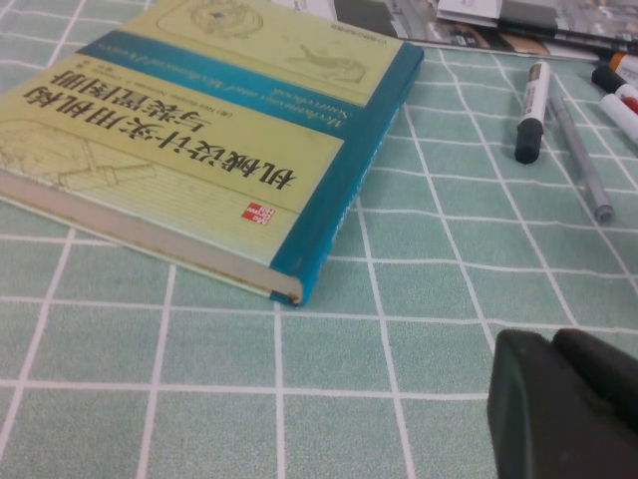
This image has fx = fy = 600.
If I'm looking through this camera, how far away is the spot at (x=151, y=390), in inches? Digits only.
9.2
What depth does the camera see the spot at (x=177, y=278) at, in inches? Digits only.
10.9
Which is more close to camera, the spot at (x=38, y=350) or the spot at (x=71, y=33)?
spot at (x=38, y=350)
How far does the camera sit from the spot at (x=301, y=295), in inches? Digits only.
10.6
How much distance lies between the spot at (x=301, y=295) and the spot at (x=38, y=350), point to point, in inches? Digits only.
4.3
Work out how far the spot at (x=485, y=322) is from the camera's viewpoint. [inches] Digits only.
11.3
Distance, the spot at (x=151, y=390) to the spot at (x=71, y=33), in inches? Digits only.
12.0
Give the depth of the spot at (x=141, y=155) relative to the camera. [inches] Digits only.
12.0
